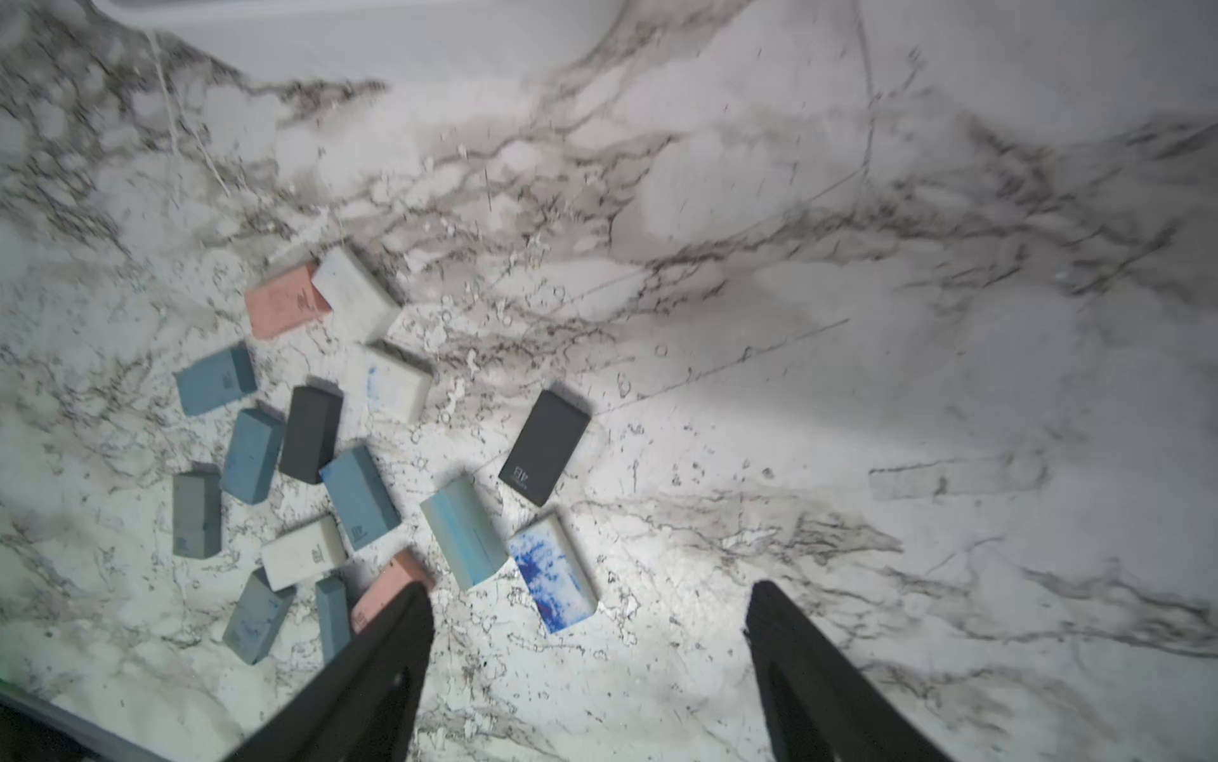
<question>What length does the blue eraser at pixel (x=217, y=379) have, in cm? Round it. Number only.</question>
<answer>5</answer>
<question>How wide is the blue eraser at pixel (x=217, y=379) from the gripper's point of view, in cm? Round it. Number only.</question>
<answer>3</answer>
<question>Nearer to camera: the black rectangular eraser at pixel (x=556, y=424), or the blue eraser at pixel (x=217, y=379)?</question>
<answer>black rectangular eraser</answer>
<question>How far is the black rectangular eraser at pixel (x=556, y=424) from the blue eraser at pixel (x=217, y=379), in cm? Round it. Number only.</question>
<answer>20</answer>
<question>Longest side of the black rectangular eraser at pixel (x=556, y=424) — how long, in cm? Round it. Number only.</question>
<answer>5</answer>
